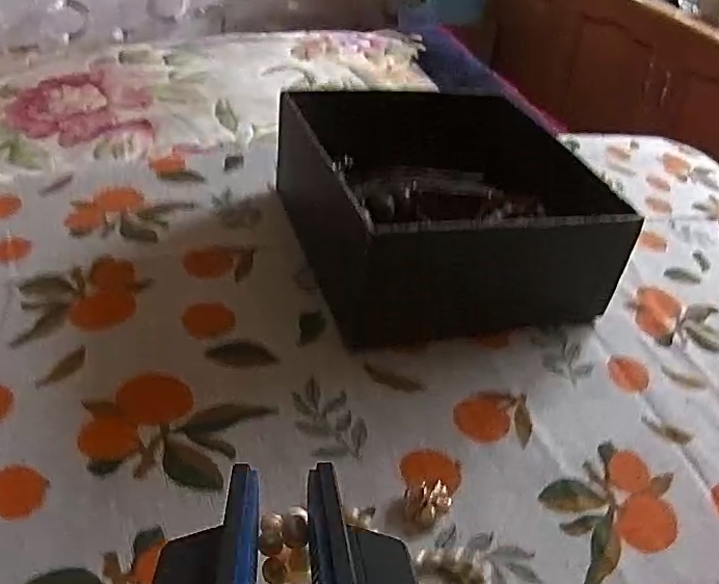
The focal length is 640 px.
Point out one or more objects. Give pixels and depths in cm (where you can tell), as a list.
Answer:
- pearl necklace (286, 569)
- black box (452, 232): 22.0 cm
- bed cover (36, 408): 20.1 cm
- wooden cabinet (701, 86): 131.3 cm

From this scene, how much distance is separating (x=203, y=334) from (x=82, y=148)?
2.583ft

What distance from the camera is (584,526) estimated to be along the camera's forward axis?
0.646 ft

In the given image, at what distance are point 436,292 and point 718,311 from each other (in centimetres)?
18.4

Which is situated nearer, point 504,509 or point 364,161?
point 504,509

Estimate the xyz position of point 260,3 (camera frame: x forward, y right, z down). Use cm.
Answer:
(200.6, -31.5, -98.7)

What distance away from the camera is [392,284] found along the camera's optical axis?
227mm

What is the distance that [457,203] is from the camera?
0.997 feet

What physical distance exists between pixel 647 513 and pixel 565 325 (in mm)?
98

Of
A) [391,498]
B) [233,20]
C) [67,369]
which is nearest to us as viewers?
[391,498]

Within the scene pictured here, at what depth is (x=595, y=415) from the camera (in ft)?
0.78

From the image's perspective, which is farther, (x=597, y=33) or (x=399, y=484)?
(x=597, y=33)

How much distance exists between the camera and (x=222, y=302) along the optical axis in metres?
0.26

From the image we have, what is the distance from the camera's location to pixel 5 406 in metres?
0.20

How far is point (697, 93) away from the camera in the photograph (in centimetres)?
132.7

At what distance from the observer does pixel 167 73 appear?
114.3 centimetres

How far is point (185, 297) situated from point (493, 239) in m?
0.13

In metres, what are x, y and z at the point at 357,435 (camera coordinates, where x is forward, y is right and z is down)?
(0.215, 0.000, 0.049)
